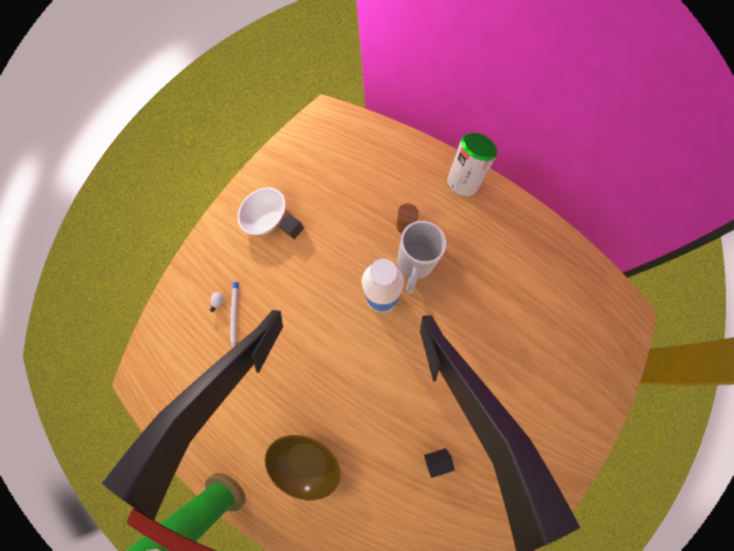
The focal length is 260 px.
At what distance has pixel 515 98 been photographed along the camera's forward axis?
462mm

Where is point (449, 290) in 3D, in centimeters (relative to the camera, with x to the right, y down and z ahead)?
(14.1, 2.7, 43.1)

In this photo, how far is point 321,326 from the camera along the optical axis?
1.401 ft

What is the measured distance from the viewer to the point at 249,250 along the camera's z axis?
0.470 metres

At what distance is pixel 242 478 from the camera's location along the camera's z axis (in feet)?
1.164

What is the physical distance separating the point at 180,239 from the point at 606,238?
7.666ft

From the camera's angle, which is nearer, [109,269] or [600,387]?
[600,387]

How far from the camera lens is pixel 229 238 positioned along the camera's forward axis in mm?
481

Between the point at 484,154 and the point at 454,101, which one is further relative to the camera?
the point at 454,101

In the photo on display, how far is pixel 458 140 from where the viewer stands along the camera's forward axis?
71.9 centimetres

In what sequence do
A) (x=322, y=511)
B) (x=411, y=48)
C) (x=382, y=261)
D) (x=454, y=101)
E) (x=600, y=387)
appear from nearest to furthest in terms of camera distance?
1. (x=382, y=261)
2. (x=322, y=511)
3. (x=600, y=387)
4. (x=411, y=48)
5. (x=454, y=101)

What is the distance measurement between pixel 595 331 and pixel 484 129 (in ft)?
1.974

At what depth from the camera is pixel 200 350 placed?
0.424 m

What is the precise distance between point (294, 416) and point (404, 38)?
0.896 meters

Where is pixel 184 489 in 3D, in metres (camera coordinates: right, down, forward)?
(-1.304, 1.525, 1.063)

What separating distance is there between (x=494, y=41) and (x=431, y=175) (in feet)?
1.223

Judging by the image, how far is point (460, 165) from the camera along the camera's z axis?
40.5cm
